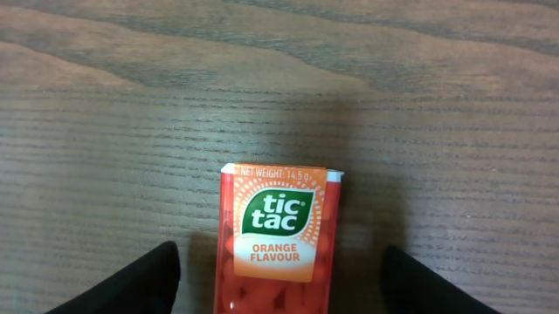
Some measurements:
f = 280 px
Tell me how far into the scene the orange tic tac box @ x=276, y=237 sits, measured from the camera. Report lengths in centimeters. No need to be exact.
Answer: approx. 8 cm
